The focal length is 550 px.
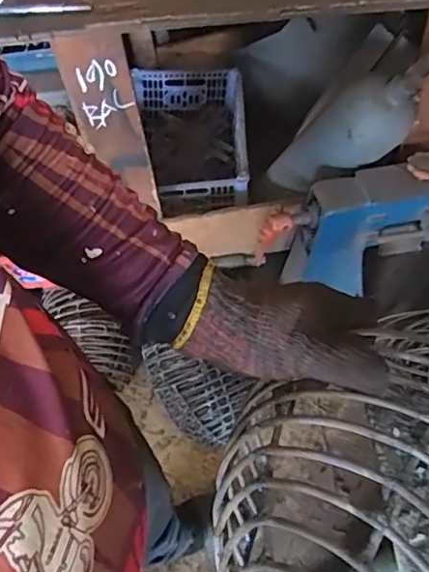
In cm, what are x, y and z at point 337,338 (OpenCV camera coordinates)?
(7.8, 3.3, 35.7)

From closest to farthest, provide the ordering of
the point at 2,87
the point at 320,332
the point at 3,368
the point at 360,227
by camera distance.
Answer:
the point at 3,368 < the point at 2,87 < the point at 320,332 < the point at 360,227

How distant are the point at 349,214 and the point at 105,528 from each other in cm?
88.9

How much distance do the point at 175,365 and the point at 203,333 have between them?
856 mm

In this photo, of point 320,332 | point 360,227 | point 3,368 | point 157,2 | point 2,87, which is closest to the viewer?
point 3,368

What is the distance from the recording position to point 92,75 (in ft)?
3.079

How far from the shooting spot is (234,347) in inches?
14.59

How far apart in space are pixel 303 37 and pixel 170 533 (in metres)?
1.299

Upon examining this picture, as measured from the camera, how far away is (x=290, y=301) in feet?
1.236

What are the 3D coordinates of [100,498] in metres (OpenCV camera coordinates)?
(-0.055, 0.100, 0.268)

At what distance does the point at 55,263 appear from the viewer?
14.76 inches

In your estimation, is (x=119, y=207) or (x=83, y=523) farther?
(x=119, y=207)

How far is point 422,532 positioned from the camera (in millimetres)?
317

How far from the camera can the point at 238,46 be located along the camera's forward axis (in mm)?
1712

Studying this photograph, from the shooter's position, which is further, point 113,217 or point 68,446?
point 113,217

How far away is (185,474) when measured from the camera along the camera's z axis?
1221 mm

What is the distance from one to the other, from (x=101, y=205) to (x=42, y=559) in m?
0.209

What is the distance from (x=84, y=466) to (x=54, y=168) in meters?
0.186

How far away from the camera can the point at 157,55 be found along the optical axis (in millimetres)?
1756

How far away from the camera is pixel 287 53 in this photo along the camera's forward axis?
5.238 feet

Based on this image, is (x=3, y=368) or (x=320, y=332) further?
(x=320, y=332)

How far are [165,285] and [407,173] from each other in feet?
2.726

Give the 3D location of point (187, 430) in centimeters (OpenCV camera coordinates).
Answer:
(-6.0, 30.9, 121.8)
